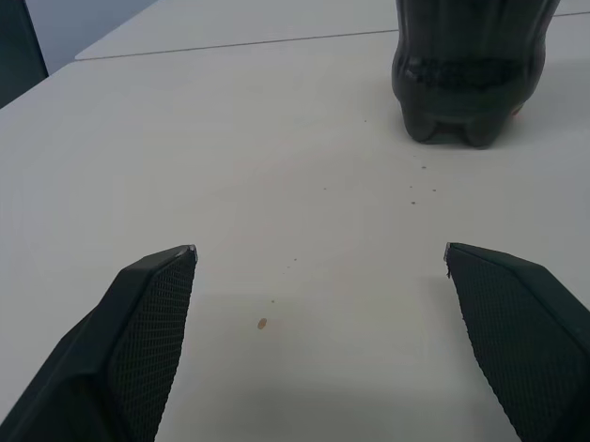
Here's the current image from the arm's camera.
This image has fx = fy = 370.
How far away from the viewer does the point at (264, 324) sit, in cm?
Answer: Roughly 11.2 cm
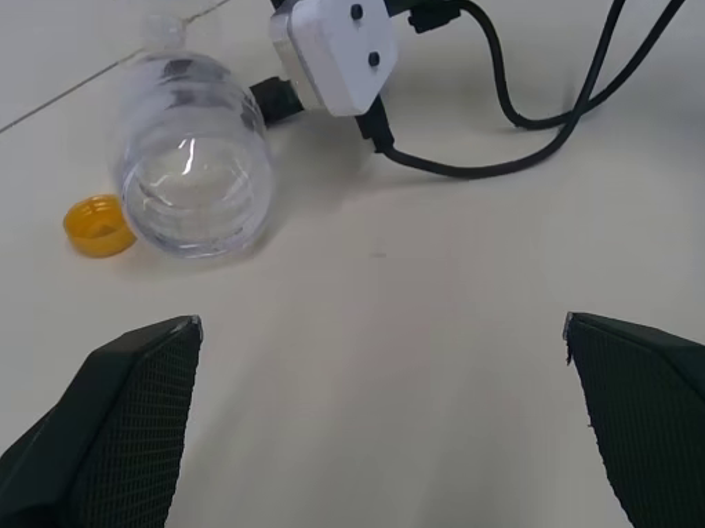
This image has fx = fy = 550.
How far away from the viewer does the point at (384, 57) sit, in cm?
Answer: Roughly 22.8 cm
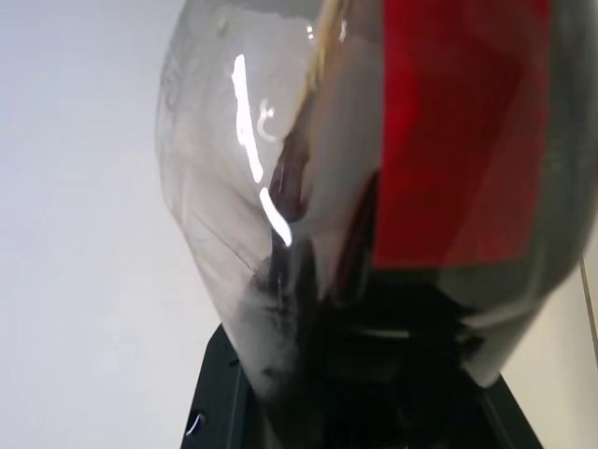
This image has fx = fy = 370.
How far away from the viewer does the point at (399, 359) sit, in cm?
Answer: Roughly 6.7 cm
